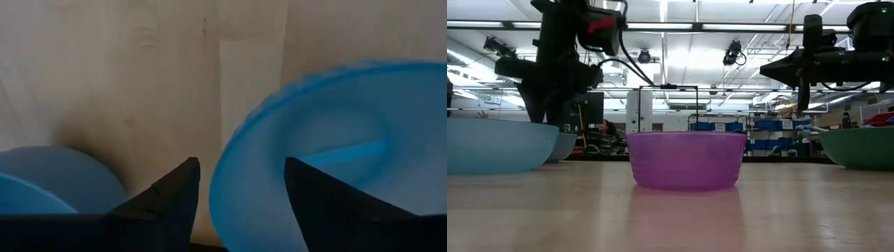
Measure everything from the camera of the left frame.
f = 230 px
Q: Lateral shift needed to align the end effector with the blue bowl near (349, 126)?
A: right 79 mm
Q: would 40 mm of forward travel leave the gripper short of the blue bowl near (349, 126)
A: yep
